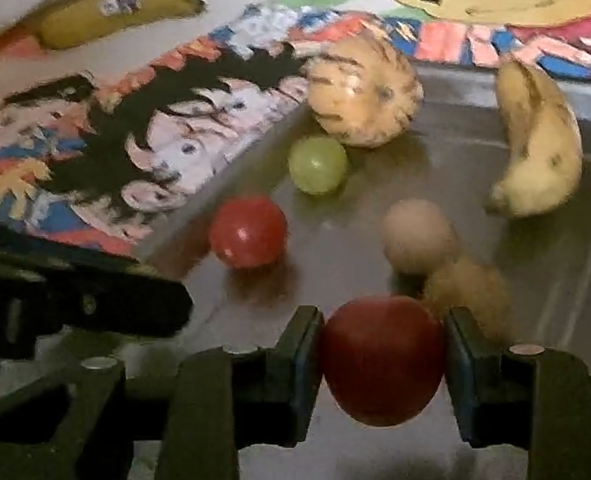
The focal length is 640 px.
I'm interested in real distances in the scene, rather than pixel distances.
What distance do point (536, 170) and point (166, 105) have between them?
22.5cm

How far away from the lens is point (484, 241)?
0.24 m

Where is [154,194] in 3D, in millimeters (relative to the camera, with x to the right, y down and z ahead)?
(-68, -21, 305)

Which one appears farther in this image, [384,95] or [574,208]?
[384,95]

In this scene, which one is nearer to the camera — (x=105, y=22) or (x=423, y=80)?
(x=423, y=80)

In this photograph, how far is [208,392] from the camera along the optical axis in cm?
8.9

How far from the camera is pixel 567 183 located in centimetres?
23.1

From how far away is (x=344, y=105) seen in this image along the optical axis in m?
0.28

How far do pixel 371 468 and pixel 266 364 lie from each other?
0.269 ft

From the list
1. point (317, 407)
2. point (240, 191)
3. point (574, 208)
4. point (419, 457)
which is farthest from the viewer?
point (240, 191)

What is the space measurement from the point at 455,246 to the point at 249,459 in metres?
0.10

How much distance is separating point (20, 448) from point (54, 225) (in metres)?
0.24

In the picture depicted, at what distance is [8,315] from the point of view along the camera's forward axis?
0.425 feet

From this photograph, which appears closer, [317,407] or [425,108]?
[317,407]

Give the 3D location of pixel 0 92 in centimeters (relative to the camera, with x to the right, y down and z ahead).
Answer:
(-21.9, -10.1, 43.3)

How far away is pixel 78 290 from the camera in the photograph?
0.17 m

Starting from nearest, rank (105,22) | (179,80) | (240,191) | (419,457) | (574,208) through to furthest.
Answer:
(419,457) < (574,208) < (240,191) < (179,80) < (105,22)

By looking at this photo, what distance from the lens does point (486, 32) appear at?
1.152 ft

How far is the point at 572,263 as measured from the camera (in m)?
0.22

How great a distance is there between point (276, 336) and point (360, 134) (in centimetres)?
10.8

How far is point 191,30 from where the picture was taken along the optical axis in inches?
18.27

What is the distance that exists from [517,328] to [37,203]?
0.23m

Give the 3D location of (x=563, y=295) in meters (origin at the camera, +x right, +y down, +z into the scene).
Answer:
(0.091, 0.020, 0.209)
